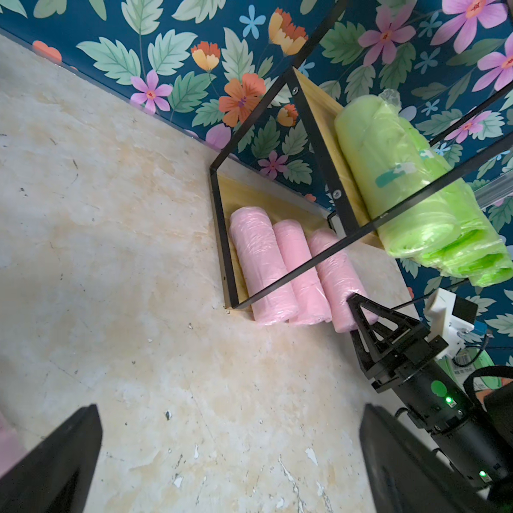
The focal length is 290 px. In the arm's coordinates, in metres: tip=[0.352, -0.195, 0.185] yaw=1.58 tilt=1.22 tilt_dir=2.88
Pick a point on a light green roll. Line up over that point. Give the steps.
Light green roll: at (391, 173)
Spot straight below the gripper: (93, 463)
Error right in the image ≈ 0.120 m
Error up in the image ≈ 0.169 m
Image right, in the arm's axes = (cos(yaw), sin(yaw)) = (cos(1.58), sin(1.58)) = (-0.009, 1.000)
Image up, in the arm's axes = (-sin(yaw), cos(yaw)) = (-1.000, -0.009)
Move = error right * image right + error up * image up = 0.120 * (-0.009, 1.000) + 0.169 * (-1.000, -0.009) = (-0.170, 0.118) m
New position = tip + move = (0.352, -0.195) + (-0.170, 0.118) = (0.182, -0.077) m
Distance to move = sqrt((-0.170)^2 + 0.118^2) = 0.207 m
Lined up to begin with (within 0.02 m)? 0.207 >= 0.02, so no
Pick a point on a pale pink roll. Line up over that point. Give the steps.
Pale pink roll: at (251, 228)
Spot straight below the gripper: (93, 463)
Error right in the image ≈ 0.104 m
Error up in the image ≈ 0.224 m
Image right, in the arm's axes = (cos(yaw), sin(yaw)) = (cos(1.58), sin(1.58)) = (-0.009, 1.000)
Image up, in the arm's axes = (-sin(yaw), cos(yaw)) = (-1.000, -0.009)
Move = error right * image right + error up * image up = 0.104 * (-0.009, 1.000) + 0.224 * (-1.000, -0.009) = (-0.225, 0.102) m
New position = tip + move = (0.352, -0.195) + (-0.225, 0.102) = (0.127, -0.093) m
Distance to move = sqrt((-0.225)^2 + 0.102^2) = 0.247 m
Lined up to begin with (within 0.02 m)? 0.247 >= 0.02, so no
